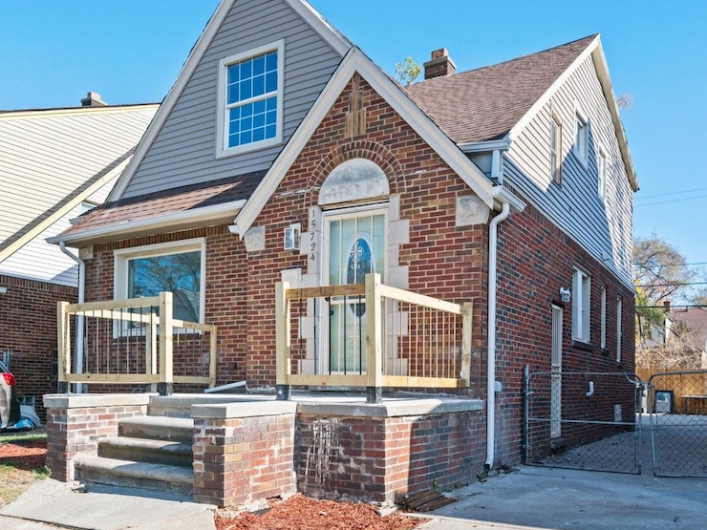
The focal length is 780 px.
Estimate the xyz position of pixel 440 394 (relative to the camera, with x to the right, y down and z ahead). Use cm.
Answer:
(93, 138, 839)

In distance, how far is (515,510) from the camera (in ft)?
21.7

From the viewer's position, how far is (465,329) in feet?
27.4

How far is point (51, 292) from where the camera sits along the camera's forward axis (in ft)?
55.4

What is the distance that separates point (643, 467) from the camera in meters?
9.83

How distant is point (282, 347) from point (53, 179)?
502 inches

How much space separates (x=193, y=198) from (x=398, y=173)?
4.01m

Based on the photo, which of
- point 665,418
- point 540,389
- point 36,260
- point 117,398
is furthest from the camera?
point 665,418

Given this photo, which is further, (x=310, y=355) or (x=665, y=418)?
(x=665, y=418)

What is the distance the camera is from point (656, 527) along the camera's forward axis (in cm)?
607

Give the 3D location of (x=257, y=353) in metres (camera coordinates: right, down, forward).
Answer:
(-1.25, 1.15, 10.14)

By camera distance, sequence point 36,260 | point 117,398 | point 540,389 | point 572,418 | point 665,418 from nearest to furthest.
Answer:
1. point 117,398
2. point 540,389
3. point 572,418
4. point 36,260
5. point 665,418

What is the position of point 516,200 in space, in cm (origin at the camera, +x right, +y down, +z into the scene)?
(178, -71, 862)

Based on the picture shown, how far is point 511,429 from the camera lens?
911 cm

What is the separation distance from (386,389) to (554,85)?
5.20m

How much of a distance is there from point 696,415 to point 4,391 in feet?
55.8

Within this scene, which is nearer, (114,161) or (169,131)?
(169,131)

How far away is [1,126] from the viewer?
16.9 m

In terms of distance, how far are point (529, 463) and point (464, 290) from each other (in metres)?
2.48

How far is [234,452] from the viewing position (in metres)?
6.42

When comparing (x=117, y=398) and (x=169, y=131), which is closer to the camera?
(x=117, y=398)

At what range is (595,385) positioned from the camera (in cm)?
1361

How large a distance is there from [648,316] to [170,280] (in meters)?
30.4
